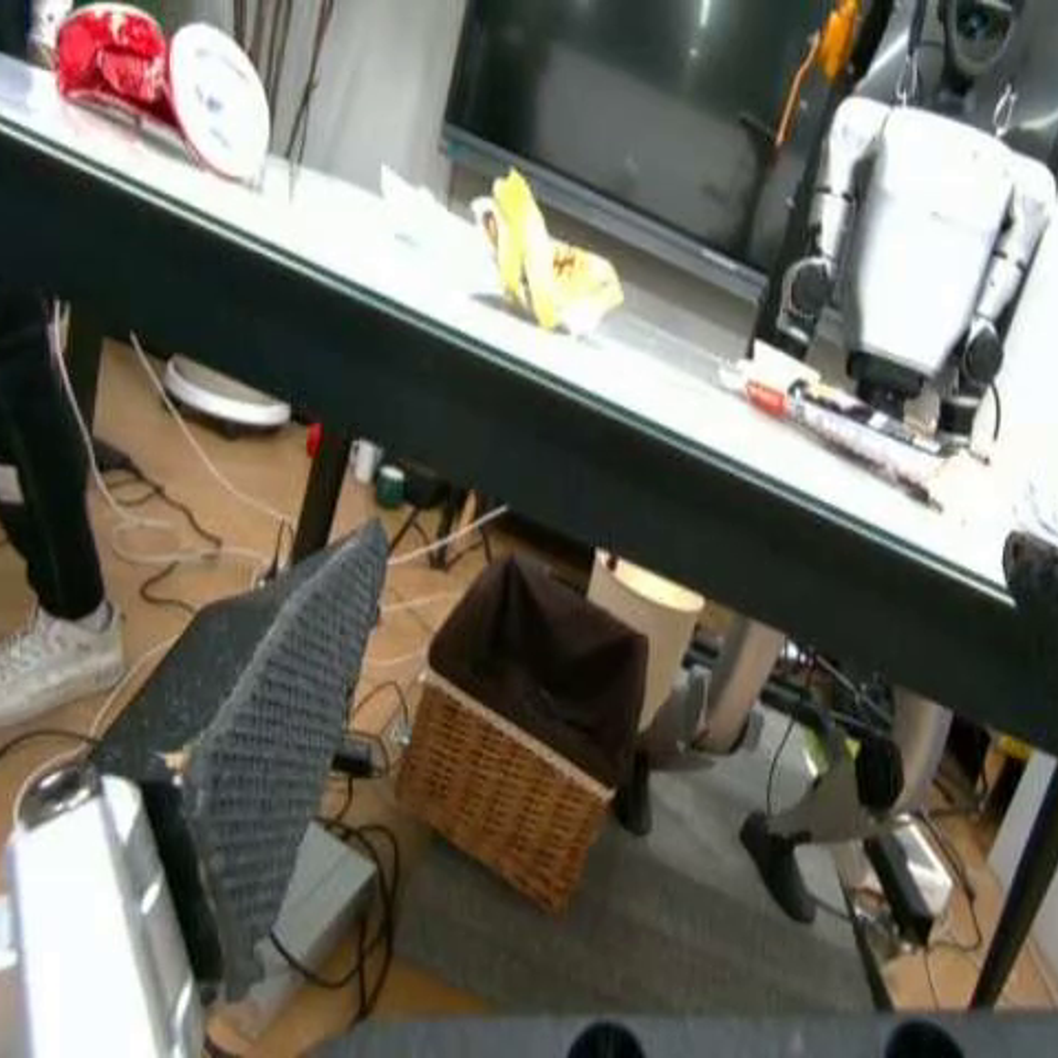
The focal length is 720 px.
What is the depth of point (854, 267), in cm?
111.0
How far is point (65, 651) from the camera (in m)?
1.164
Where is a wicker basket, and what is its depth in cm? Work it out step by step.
Position in the image: (479, 781)
Edges: (458, 848), (532, 738)
Size in the image = sqrt((532 - 458)^2 + (848 - 738)^2) = 133 px
Real size: about 18.4 cm
Depth = focal length * real size / size in the image = 720 * 18.4 / 133 = 99.6 cm
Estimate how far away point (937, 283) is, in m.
1.063
